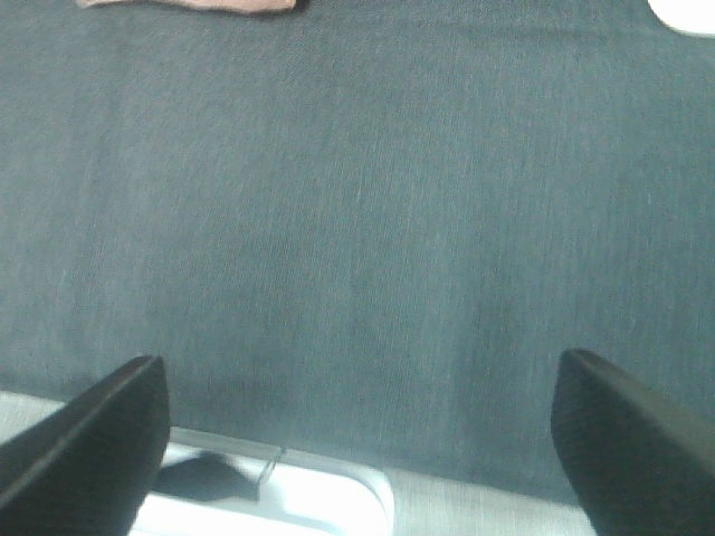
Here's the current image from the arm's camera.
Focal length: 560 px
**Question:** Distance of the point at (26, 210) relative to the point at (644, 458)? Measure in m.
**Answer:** Roughly 0.428 m.

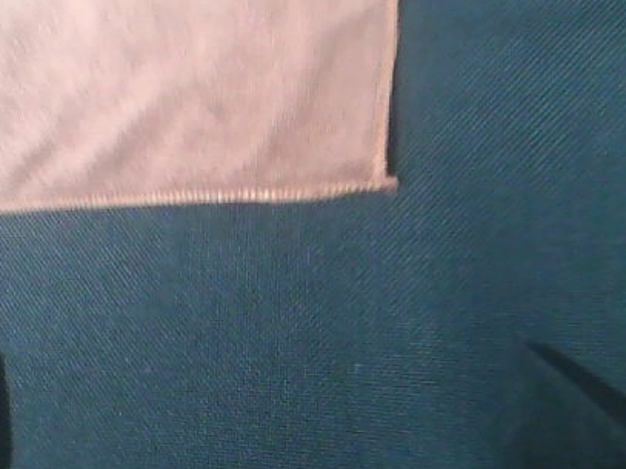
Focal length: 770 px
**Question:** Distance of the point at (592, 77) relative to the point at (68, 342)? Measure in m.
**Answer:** Roughly 0.218 m.

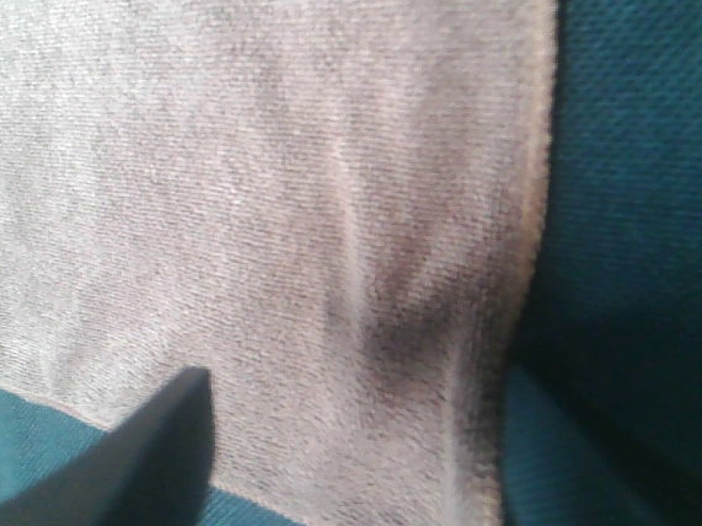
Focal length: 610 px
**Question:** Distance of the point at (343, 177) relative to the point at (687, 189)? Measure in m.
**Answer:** Roughly 0.064 m.

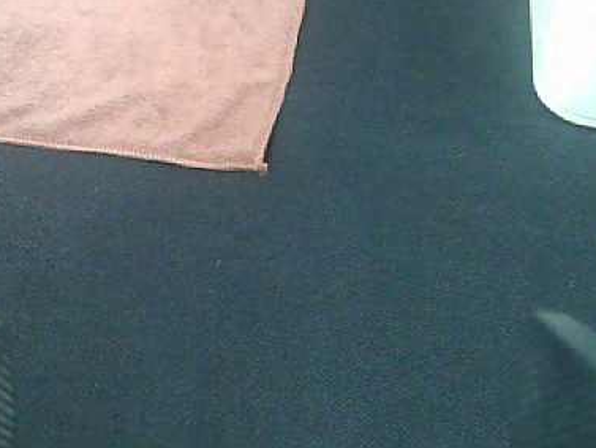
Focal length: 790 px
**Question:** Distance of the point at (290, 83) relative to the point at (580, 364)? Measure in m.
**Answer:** Roughly 0.403 m.

